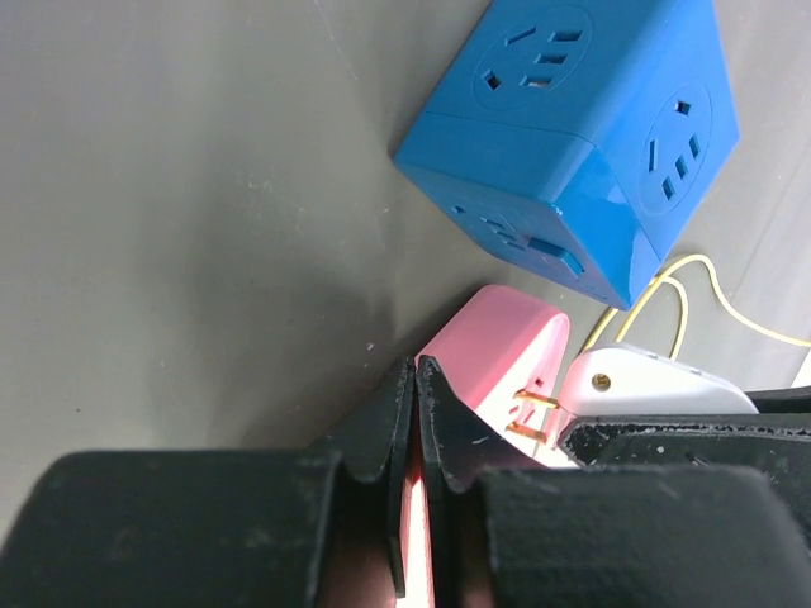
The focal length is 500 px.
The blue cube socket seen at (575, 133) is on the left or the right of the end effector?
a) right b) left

a

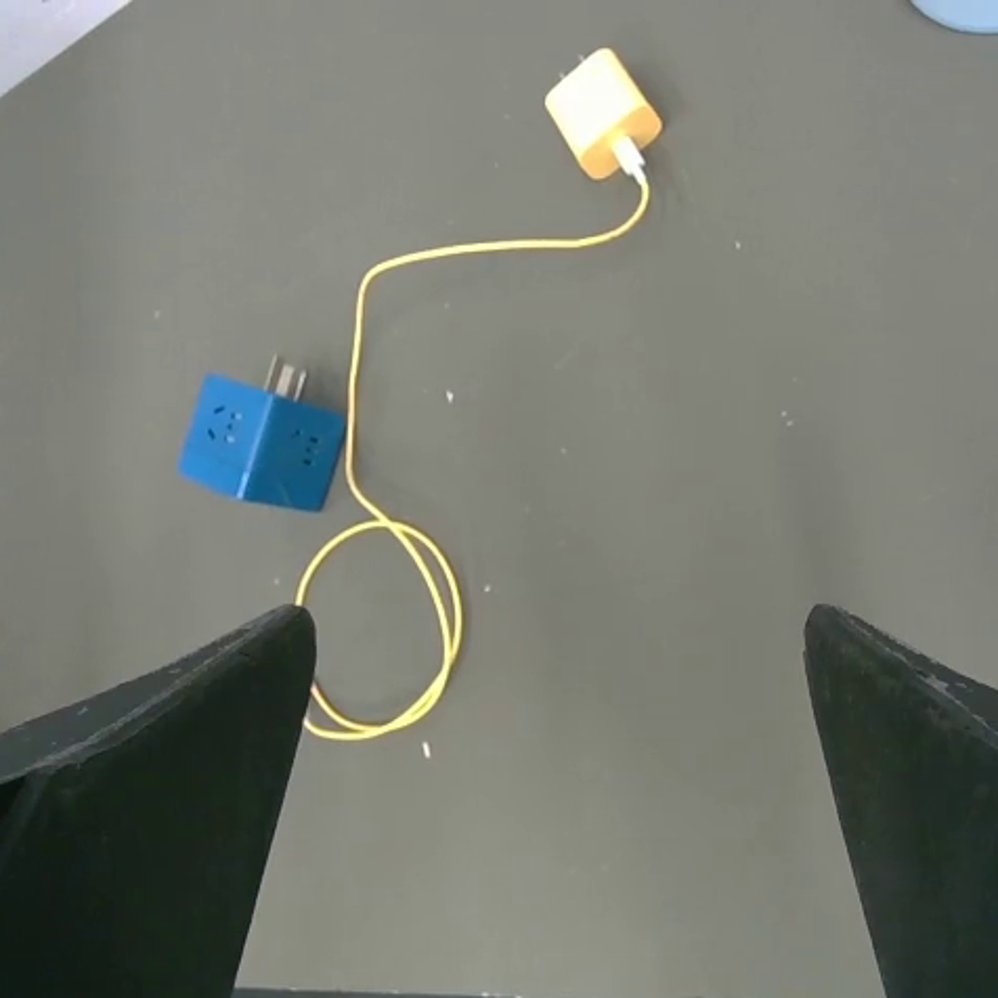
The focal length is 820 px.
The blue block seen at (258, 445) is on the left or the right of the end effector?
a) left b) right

a

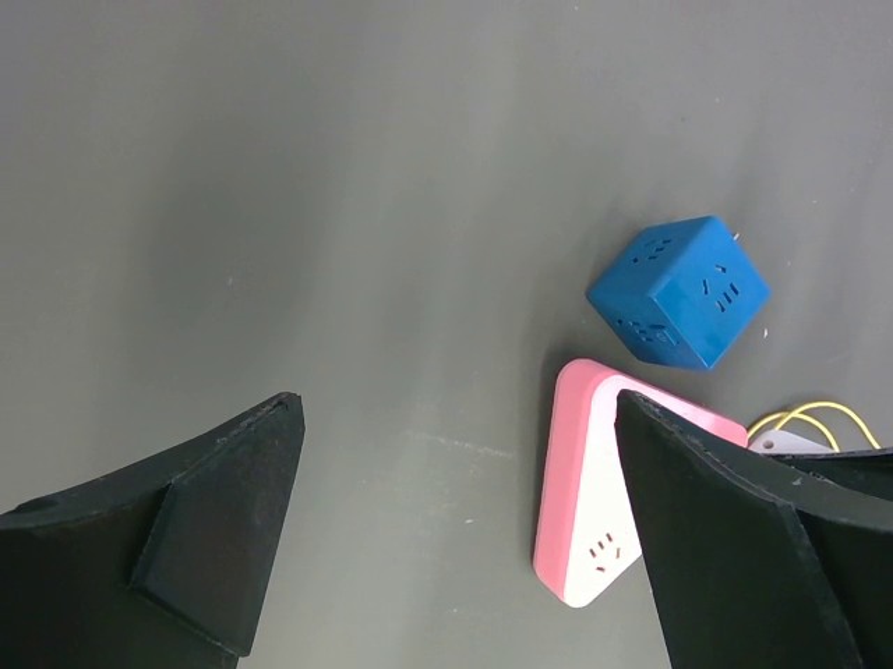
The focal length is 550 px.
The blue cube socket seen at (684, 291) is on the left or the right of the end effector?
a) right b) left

a

